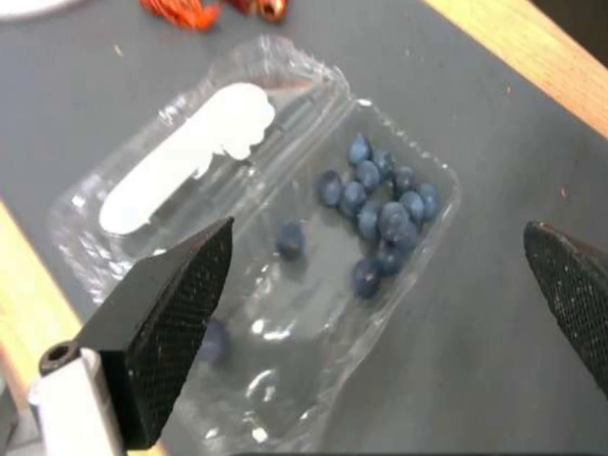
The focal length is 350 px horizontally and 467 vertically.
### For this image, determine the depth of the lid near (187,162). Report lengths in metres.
It's roughly 0.231 metres from the lens.

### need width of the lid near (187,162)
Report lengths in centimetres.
Something like 9.7 centimetres.

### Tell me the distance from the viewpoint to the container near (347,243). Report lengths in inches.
It's about 10.0 inches away.

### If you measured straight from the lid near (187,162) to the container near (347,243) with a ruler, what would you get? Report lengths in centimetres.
Approximately 11.7 centimetres.

